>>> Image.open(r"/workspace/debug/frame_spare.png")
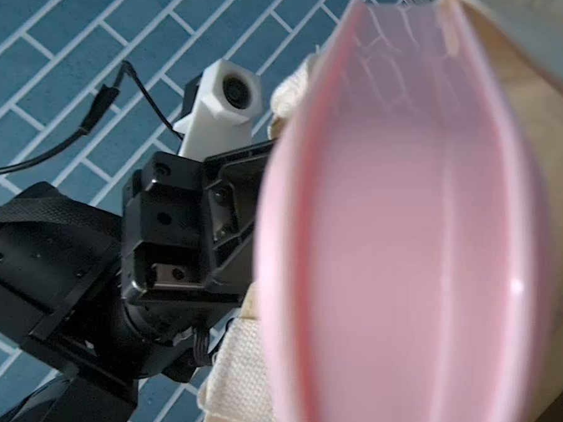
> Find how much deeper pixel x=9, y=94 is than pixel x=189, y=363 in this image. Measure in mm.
284
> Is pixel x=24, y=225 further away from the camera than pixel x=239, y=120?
Yes.
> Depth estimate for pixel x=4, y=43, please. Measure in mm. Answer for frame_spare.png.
526
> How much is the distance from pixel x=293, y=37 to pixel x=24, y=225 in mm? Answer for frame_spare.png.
426
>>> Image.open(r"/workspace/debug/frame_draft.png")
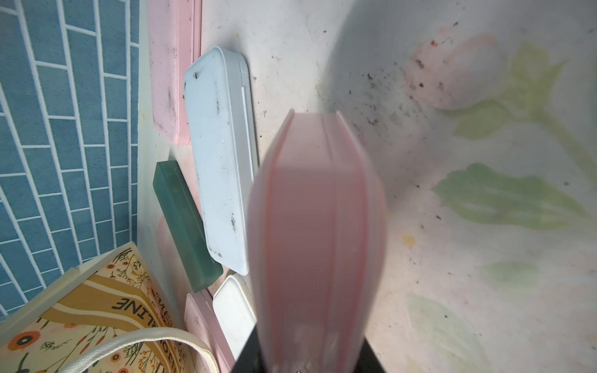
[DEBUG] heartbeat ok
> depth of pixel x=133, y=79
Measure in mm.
437
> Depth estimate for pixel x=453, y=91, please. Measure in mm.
105
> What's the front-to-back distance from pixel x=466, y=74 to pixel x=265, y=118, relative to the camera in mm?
95
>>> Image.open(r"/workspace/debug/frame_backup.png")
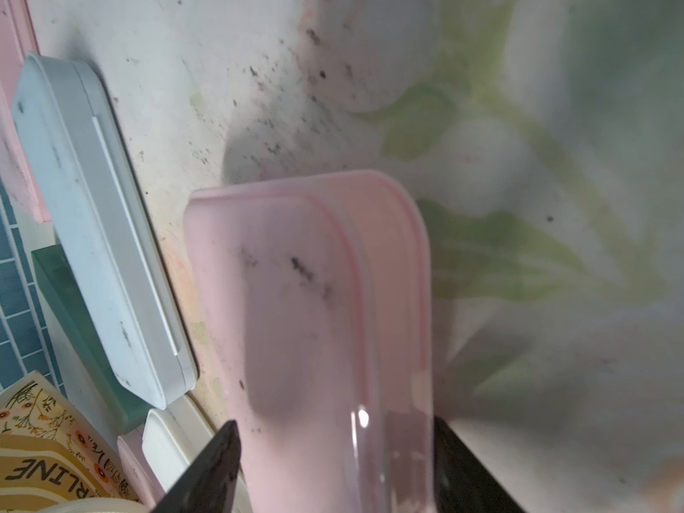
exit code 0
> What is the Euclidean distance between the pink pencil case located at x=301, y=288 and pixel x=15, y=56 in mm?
275
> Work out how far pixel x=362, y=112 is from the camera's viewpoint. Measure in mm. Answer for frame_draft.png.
136
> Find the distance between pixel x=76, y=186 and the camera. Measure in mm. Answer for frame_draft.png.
505
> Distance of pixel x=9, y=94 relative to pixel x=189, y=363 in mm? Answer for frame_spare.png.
421
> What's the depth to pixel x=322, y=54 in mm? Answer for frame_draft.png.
148
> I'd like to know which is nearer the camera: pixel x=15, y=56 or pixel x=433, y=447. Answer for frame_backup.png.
pixel x=433, y=447
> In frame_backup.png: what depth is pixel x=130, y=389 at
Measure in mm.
199
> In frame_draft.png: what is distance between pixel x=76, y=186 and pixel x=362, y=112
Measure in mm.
691
